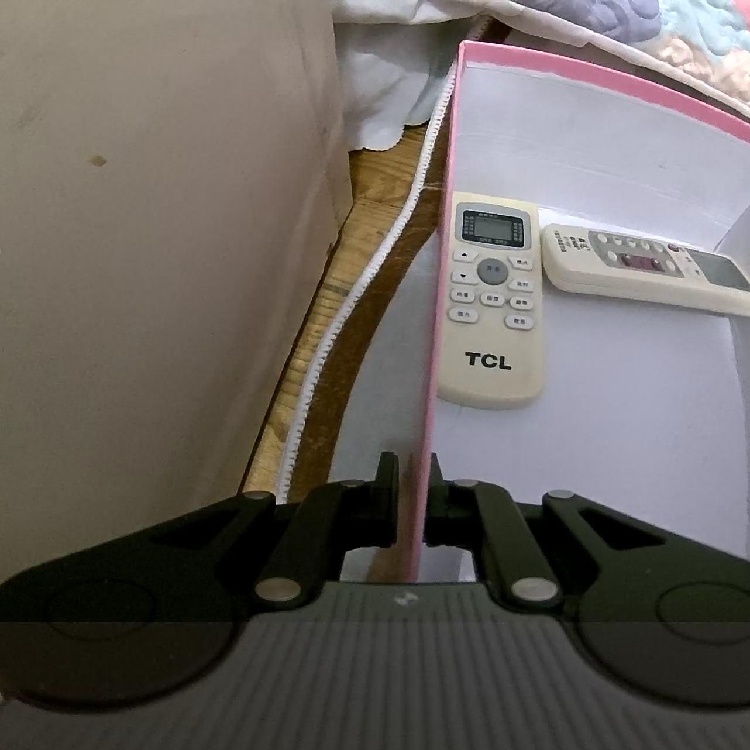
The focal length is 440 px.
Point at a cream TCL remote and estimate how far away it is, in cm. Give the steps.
Pixel: (490, 331)
Endpoints: (441, 299), (541, 303)
Size in pixels = √((541 − 441)² + (303 − 299)²) = 100 px
Real size ≈ 5.0 cm
Depth = focal length × real size / size in pixels = 440 × 5.0 / 100 = 22.0 cm
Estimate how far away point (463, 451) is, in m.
0.197
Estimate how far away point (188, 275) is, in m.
0.116
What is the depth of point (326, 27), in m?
0.138
